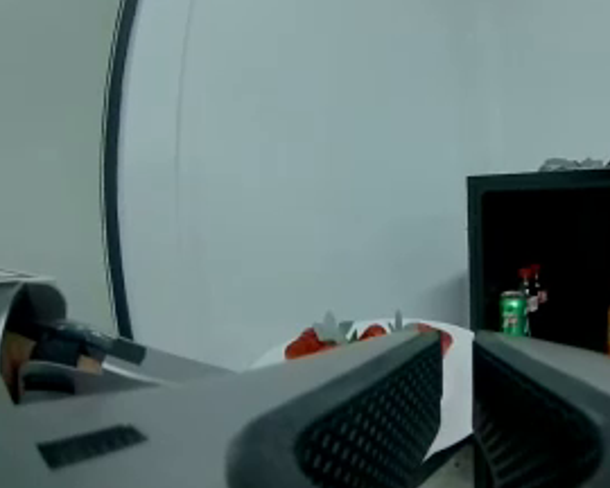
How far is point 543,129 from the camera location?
0.765 meters

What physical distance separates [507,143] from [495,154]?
5.2cm

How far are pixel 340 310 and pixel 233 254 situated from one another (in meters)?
0.275

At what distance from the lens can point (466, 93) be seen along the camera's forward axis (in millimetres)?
940

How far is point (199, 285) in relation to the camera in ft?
2.236

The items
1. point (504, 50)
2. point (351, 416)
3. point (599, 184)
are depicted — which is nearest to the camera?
point (351, 416)

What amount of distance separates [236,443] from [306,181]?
717 mm

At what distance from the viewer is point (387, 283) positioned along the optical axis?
87.7cm

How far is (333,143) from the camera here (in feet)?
2.564

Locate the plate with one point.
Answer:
(459, 373)

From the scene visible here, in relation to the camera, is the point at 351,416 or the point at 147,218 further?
the point at 147,218

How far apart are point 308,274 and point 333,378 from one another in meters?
0.690

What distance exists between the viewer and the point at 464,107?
95.3 cm

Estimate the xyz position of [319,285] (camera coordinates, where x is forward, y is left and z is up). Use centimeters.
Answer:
(78.9, -3.0, -9.2)

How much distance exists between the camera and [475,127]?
0.933 meters

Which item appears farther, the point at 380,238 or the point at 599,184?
the point at 380,238

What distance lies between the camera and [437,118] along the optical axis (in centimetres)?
92.2

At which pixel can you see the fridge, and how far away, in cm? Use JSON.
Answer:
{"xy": [561, 256], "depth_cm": 61.1}

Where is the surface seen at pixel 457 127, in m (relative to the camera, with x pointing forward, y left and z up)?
(0.961, -0.462, 0.366)
